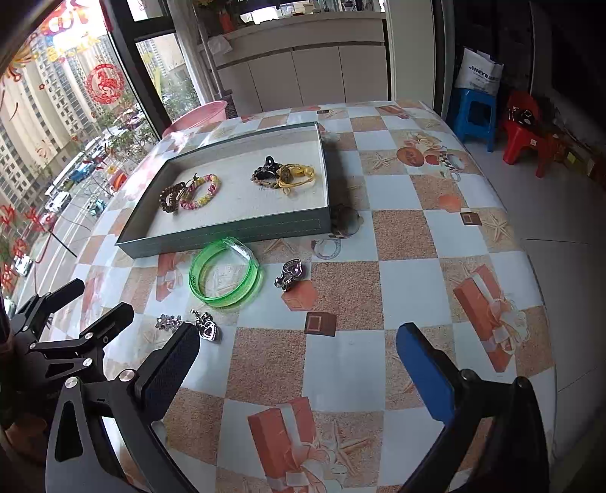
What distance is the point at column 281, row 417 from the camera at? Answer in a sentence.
The point at column 281, row 417 lies at roughly 14.9 centimetres from the camera.
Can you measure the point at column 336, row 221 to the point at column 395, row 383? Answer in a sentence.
The distance separating the point at column 336, row 221 and the point at column 395, row 383 is roughly 16.9 centimetres.
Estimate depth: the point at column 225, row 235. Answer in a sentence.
The point at column 225, row 235 has a depth from the camera of 24.0 centimetres.
